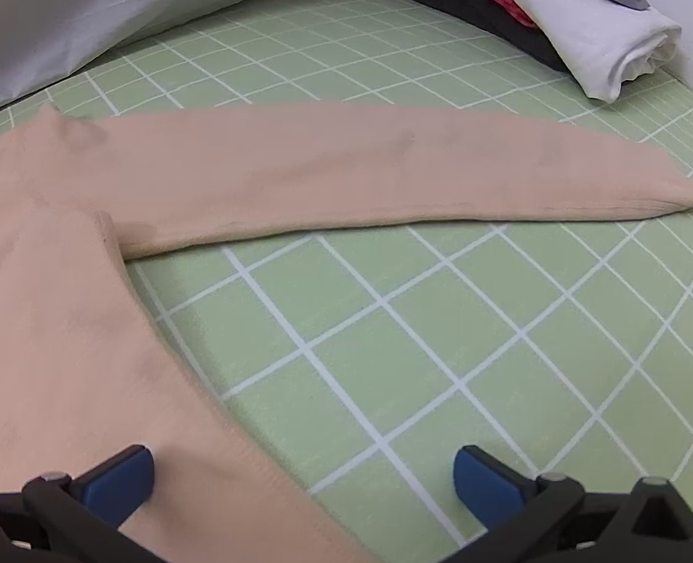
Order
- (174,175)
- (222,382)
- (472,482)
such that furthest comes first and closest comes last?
(174,175)
(222,382)
(472,482)

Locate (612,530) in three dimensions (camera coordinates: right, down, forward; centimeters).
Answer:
(4.7, 4.0, 6.2)

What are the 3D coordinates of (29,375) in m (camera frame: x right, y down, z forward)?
(-0.131, 0.036, 0.158)

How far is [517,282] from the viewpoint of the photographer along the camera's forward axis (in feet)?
0.662

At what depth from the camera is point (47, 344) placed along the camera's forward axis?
168mm

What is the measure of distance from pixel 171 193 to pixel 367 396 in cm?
14.7

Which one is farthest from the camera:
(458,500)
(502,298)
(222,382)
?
(502,298)

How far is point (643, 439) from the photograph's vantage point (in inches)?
6.11

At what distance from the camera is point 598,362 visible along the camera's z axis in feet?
0.582

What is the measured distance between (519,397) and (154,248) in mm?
167

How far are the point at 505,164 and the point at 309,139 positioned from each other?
0.113 meters

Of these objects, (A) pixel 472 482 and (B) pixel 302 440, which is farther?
(B) pixel 302 440

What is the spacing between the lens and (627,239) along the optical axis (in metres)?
0.228

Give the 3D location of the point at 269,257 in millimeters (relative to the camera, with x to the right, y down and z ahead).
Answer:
(-34, -11, 203)

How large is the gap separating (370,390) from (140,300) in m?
0.094

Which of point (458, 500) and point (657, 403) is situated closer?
point (458, 500)

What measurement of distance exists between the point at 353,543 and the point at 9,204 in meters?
0.262

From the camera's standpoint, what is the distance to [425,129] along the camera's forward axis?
274 mm

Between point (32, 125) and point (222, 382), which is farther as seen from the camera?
point (32, 125)

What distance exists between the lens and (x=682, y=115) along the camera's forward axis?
0.364 m

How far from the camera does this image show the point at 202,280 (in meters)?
0.193

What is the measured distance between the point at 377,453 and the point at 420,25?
40.5cm

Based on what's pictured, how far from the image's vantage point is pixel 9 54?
0.971 ft
